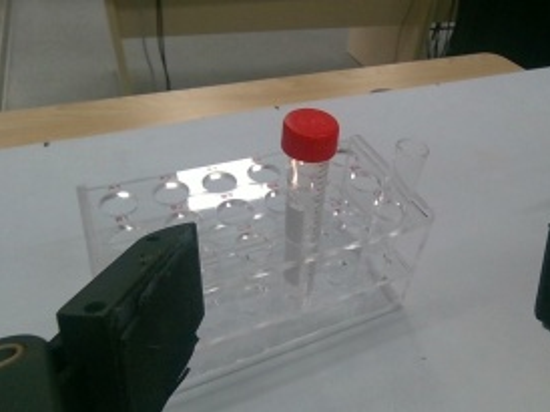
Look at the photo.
**Question:** The red cap: how wide (cm)? Number only.
**Answer:** 2.0

